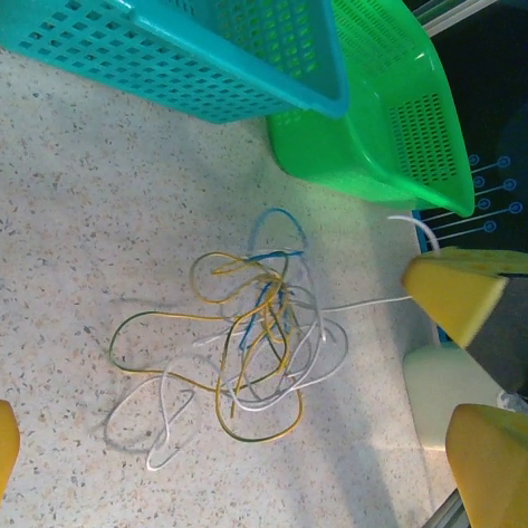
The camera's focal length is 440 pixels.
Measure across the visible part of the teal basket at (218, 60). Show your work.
True size ≈ 21.5 cm
Opposite edges: (40, 61), (342, 61)
Size in the image = 342 - 40 = 302 px
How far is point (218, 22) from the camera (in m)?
0.39
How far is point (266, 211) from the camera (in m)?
0.40
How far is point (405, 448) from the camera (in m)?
0.50
